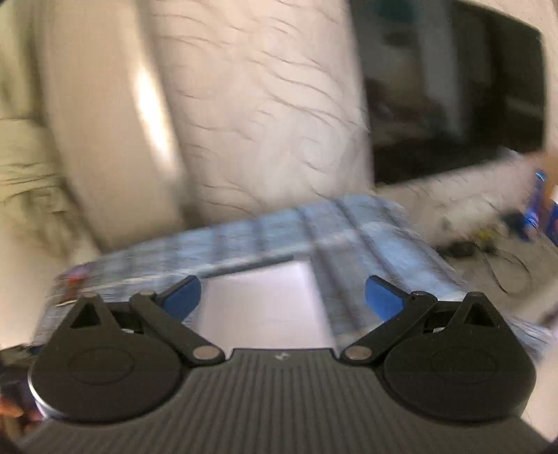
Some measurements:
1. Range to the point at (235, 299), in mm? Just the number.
382
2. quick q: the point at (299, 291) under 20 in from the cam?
yep
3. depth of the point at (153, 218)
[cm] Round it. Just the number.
64
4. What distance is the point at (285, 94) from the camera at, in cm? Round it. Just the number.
58
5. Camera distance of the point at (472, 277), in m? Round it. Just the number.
0.72
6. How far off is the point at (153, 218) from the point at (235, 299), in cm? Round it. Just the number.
40
